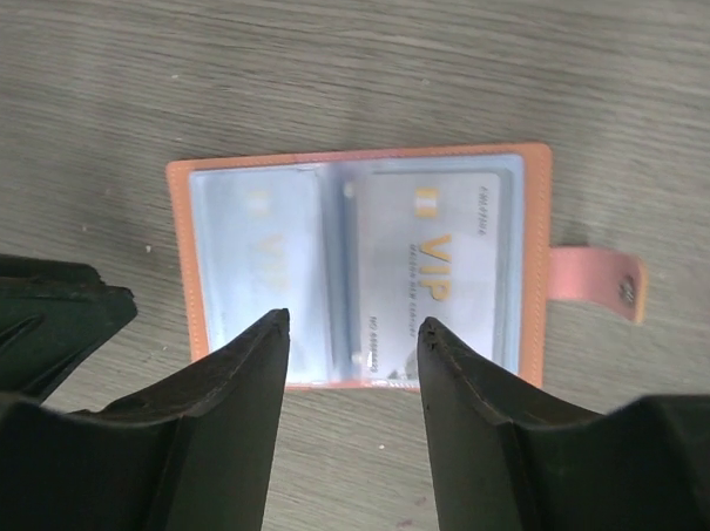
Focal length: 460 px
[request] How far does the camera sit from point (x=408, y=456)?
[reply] 21.3 centimeters
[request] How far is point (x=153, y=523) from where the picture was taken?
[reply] 6.0 centimeters
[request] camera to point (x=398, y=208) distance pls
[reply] 18.5 centimeters
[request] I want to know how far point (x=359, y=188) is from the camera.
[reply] 18.7 centimeters
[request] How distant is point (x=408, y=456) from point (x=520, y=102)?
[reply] 16.1 centimeters
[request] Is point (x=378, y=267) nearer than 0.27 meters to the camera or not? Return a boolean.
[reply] True
